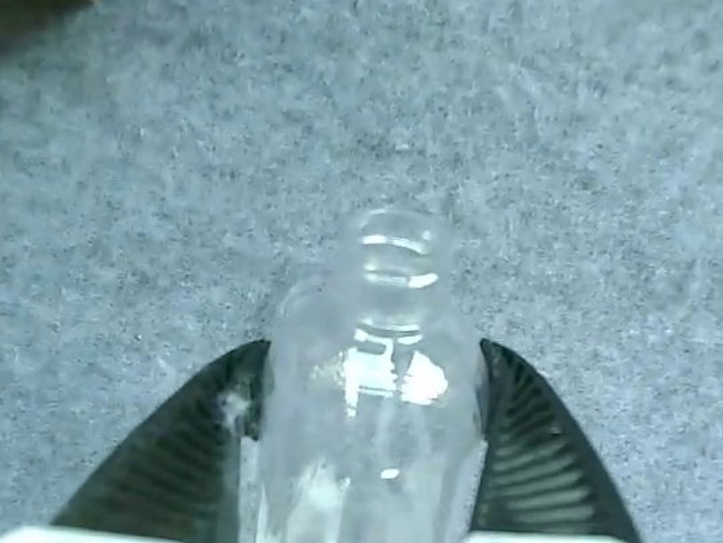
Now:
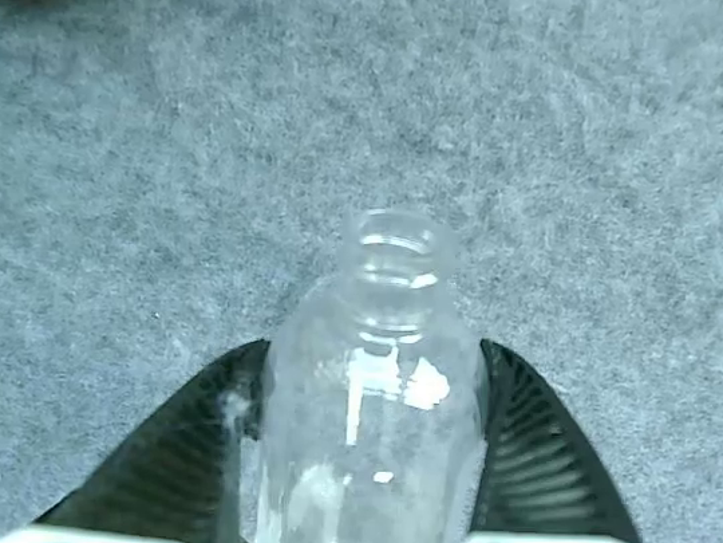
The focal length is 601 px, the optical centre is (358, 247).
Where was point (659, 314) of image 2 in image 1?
[631, 291]
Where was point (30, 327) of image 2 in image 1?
[18, 360]
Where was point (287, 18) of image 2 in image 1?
[237, 39]
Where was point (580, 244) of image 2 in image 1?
[545, 230]
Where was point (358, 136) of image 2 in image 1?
[316, 145]
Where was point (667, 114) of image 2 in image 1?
[615, 96]
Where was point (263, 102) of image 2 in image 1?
[221, 122]
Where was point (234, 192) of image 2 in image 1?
[203, 210]
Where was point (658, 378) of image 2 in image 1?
[638, 355]
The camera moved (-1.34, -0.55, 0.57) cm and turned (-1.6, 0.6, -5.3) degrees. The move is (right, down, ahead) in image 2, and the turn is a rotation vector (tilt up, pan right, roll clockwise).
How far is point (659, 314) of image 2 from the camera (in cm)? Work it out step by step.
In image 1: (631, 291)
Lens distortion: small
With the camera's turn undone = (631, 291) rotated by (1.6, -0.6, 5.3) degrees = (618, 299)
Parallax in x = 618 - 659 = -41 px
Pixels from centre = 618 - 358 = 260 px
Depth = (focal length * move right - pixels from centre * move ahead) / parallax = (601 * (-1.34) - 260 * 0.57) / (-41) = (-805.34 - 148.2) / (-41) = -953.54 / (-41) = 23.3 cm
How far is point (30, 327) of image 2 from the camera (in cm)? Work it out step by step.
In image 1: (18, 360)
Lens distortion: small
With the camera's turn undone = (18, 360) rotated by (1.6, -0.6, 5.3) degrees = (3, 311)
Parallax in x = 3 - 30 = -27 px
Pixels from centre = 3 - 358 = -355 px
Depth = (focal length * move right - pixels from centre * move ahead) / parallax = (601 * (-1.34) - (-355) * 0.57) / (-27) = (-805.34 - (-202.35)) / (-27) = -602.99 / (-27) = 22.3 cm
